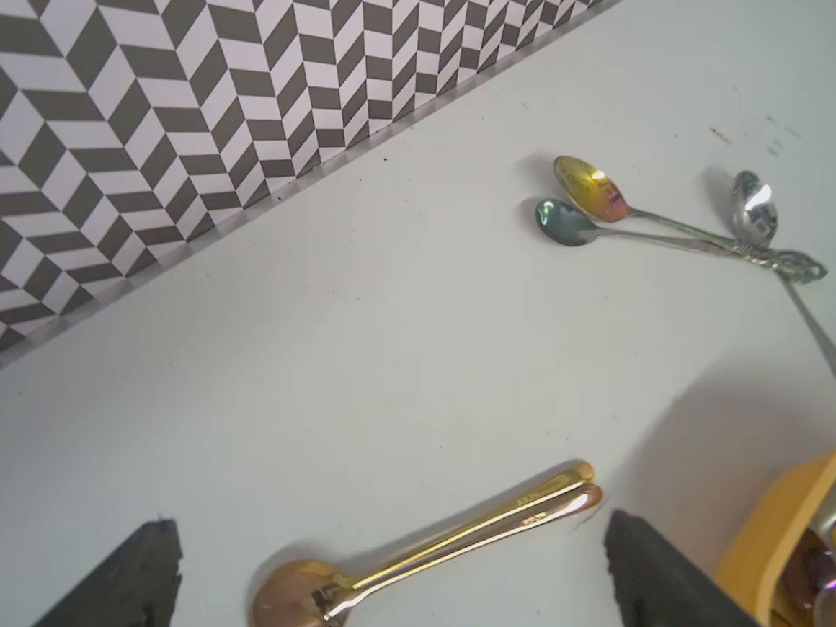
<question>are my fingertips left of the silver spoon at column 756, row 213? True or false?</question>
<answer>true</answer>
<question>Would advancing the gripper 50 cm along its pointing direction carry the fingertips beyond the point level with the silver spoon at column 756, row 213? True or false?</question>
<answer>true</answer>
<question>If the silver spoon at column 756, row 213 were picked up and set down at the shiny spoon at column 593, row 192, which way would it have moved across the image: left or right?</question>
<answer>left</answer>
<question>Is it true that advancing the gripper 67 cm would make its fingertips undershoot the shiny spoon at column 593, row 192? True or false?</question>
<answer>false</answer>
